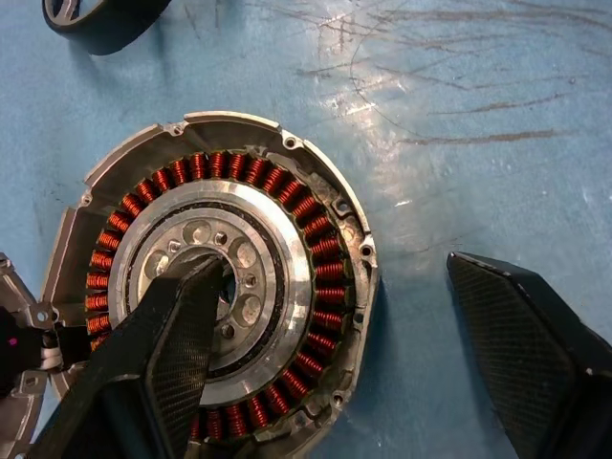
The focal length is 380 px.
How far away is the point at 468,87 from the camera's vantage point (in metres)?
0.119

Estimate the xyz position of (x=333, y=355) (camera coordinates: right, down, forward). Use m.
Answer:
(0.007, 0.032, 0.097)

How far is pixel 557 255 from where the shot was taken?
0.105m

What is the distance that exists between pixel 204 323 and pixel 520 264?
87 mm

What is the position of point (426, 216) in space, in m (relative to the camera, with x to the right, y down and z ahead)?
(0.036, -0.004, 0.114)

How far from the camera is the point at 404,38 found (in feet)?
0.417

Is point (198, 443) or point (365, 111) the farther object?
point (365, 111)

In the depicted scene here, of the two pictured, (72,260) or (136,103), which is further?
(136,103)

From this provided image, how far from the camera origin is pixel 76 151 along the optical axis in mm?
160

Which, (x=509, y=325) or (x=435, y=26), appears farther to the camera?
(x=435, y=26)

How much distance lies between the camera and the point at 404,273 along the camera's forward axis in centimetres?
11.2

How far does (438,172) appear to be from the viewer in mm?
116

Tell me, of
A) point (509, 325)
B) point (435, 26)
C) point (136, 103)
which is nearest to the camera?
point (509, 325)

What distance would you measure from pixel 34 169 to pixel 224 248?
12.1cm

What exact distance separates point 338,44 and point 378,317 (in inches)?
3.76

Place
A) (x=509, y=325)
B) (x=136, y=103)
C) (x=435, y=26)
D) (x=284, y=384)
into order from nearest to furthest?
(x=509, y=325)
(x=284, y=384)
(x=435, y=26)
(x=136, y=103)

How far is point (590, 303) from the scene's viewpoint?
3.96 inches

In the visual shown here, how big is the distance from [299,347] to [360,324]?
17 millimetres

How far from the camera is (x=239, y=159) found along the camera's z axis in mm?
108

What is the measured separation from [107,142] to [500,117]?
0.487ft

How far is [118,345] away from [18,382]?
56mm

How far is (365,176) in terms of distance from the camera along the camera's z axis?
12.1cm

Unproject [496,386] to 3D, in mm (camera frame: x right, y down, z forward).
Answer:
(41, 34, 81)
